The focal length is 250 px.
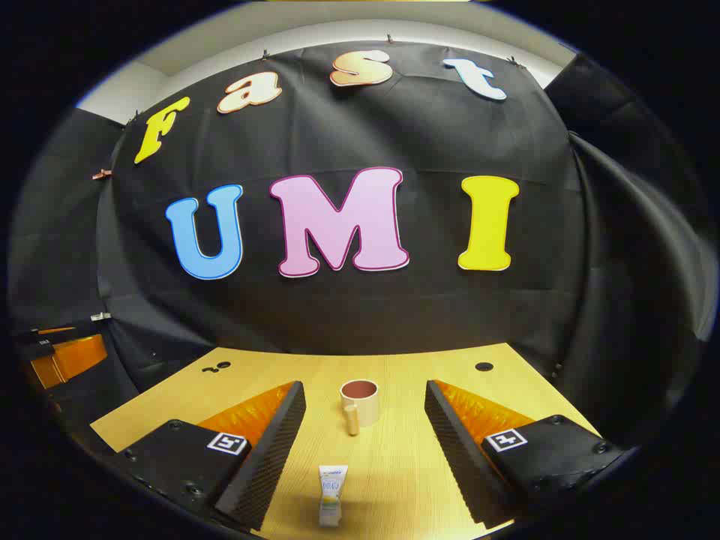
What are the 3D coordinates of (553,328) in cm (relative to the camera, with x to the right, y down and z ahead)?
(70.7, 23.7, 64.3)

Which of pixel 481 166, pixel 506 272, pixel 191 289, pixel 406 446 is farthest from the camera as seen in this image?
pixel 191 289

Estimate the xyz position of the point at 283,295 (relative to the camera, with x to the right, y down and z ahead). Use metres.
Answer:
(-0.228, 0.085, 0.694)

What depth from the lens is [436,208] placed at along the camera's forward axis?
0.59m

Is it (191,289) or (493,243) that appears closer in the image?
(493,243)

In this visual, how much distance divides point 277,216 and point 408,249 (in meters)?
0.37

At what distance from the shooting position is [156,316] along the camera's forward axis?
707 mm

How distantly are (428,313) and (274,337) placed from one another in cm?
51.2

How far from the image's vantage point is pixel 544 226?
0.56 meters

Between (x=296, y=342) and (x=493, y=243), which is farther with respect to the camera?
(x=296, y=342)

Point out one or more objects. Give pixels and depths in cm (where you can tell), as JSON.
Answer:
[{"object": "small white toothpaste tube", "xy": [332, 493]}, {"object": "beige cup", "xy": [360, 401], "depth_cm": 38.1}, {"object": "desktop", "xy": [405, 449], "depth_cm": 31.2}]

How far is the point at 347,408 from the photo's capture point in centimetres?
36.0

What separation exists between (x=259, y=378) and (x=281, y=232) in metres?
0.49

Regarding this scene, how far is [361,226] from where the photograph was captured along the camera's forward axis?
61.9cm

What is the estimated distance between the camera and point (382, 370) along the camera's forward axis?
0.63m

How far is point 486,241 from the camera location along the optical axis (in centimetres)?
60.1

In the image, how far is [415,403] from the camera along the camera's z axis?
1.502ft

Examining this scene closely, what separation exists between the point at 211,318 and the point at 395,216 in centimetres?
74.2
